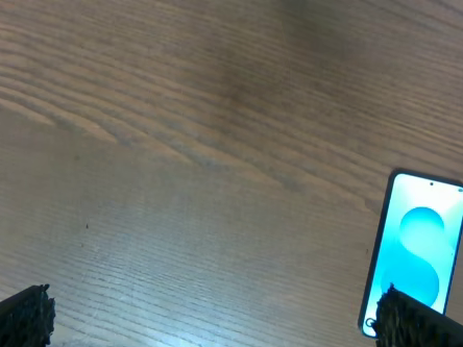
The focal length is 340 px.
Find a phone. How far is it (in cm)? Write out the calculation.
Location: (421, 219)
Edge pixels: (373, 250), (453, 267)
Apparent size = √((453 − 373)² + (267 − 250)²) = 82 px
True size ≈ 7.6 cm
Depth = focal length × true size ÷ apparent size = 340 × 7.6 ÷ 82 = 31.5 cm
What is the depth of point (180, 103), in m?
0.318
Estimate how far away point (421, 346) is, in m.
0.078
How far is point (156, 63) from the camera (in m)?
0.318
